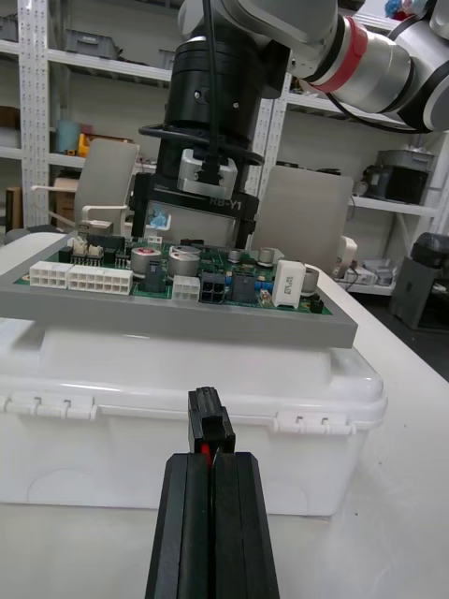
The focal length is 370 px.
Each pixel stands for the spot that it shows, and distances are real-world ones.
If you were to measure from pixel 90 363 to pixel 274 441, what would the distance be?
118 millimetres

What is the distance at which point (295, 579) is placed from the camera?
0.684 feet

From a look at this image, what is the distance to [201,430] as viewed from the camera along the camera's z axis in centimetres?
11.4

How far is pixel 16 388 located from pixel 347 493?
241 millimetres

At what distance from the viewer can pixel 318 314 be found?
0.206 m

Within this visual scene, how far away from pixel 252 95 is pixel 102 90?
291.9 centimetres

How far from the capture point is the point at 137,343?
0.650 feet

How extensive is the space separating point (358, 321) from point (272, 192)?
4.880 feet

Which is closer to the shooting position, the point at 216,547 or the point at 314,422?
the point at 216,547

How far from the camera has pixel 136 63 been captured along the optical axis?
7.577 feet

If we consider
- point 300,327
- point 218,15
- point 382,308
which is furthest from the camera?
point 382,308

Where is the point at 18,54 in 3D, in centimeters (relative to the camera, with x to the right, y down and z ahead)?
(-123.0, -147.6, 219.7)

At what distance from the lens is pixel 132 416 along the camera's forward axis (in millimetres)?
205

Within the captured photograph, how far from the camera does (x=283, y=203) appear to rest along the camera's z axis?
2003 millimetres

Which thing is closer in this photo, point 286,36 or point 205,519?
point 205,519

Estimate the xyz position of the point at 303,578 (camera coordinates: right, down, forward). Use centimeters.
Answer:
(4.8, 16.3, 21.0)

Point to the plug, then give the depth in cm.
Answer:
[210,426], 11.7 cm

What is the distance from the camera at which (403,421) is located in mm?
375
